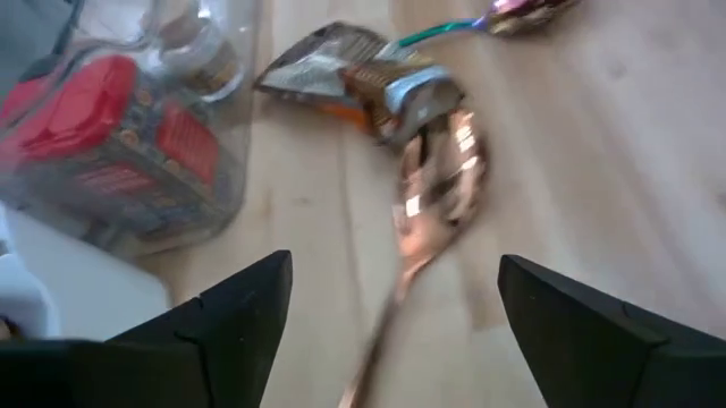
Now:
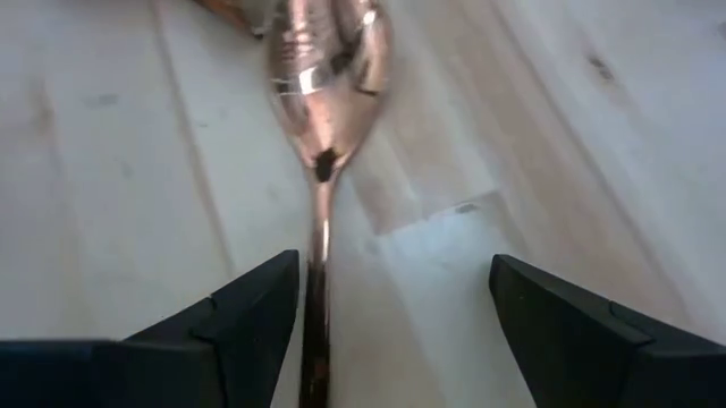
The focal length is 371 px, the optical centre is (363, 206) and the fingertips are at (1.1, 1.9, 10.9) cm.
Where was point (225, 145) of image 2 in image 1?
[371, 242]
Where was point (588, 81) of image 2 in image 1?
[703, 208]
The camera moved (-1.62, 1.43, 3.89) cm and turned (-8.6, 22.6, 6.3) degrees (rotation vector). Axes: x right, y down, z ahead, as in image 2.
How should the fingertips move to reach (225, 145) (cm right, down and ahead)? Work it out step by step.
In image 1: (371, 242)
Lens distortion: small
Corrected for the turn = (371, 242) rotated by (8.6, -22.6, -6.3) degrees = (219, 193)
Shift in y = 193 - 145 = 48 px
Pixels from centre = 193 - 206 = -13 px
Depth = (focal length · move down - pixels from centre · move ahead) / shift = (371 · 1.43 - (-13) · 3.89) / 48 = (530.53 - (-50.57)) / 48 = 581.1 / 48 = 12.1 cm
Right of the camera = (x - centre x) · depth / focal length = (225 - 363) · 12.1 / 371 = -4.5 cm
Down from the camera = (y - centre y) · depth / focal length = (145 - 206) · 12.1 / 371 = -2.0 cm
Offset = (right, down, depth) - fingertips = (-4.5, -2.0, 12.1) - (1.1, 1.9, 10.9) = (-5.6, -3.9, 1.2) cm
If I closed now, would that point be between the fingertips? no
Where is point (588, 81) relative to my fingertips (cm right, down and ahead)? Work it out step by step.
In image 1: (703, 208)
Lens distortion: small
Corrected for the turn = (703, 208) rotated by (8.6, -22.6, -6.3) degrees = (496, 134)
Shift in x = 496 - 588 = -92 px
Pixels from centre = 496 - 363 = 133 px
Depth = (focal length · move right - pixels from centre · move ahead) / shift = (371 · (-1.62) - 133 · 3.89) / (-92) = (-601.02 - 517.37) / (-92) = -1118.39 / (-92) = 12.2 cm
Right of the camera = (x - centre x) · depth / focal length = (588 - 363) · 12.2 / 371 = 7.4 cm
Down from the camera = (y - centre y) · depth / focal length = (81 - 206) · 12.2 / 371 = -4.1 cm
Offset = (right, down, depth) - fingertips = (7.4, -4.1, 12.2) - (1.1, 1.9, 10.9) = (6.3, -6.0, 1.3) cm
If I closed now, would that point be between the fingertips? no
